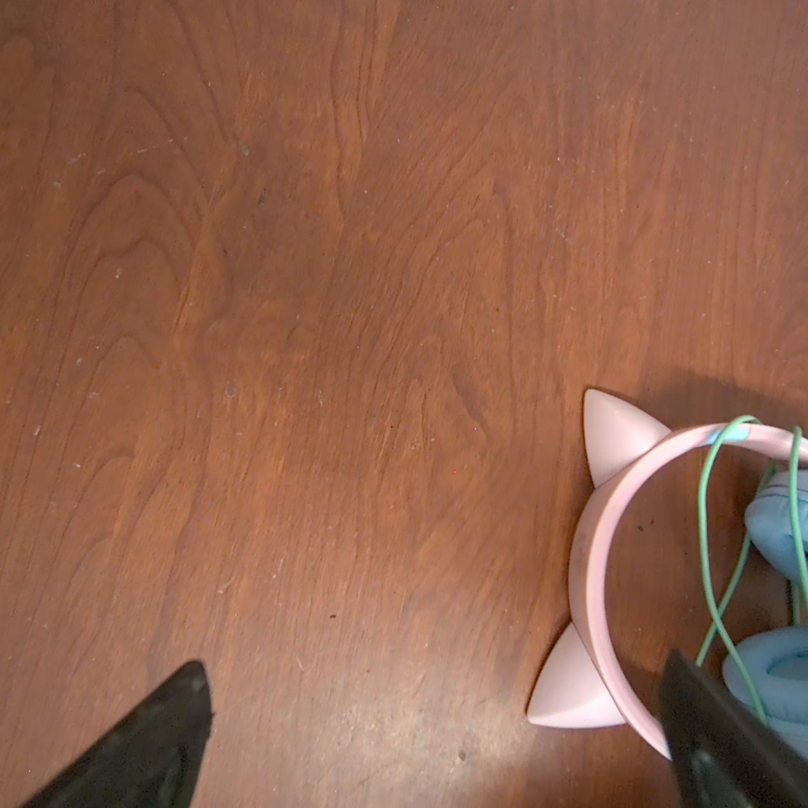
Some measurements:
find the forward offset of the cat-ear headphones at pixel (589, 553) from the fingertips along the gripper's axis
0.117 m along the approach axis.
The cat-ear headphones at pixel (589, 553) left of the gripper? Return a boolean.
false
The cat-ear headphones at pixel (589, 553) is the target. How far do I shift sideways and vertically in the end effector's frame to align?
Go 0.079 m to the right and 0.074 m down.
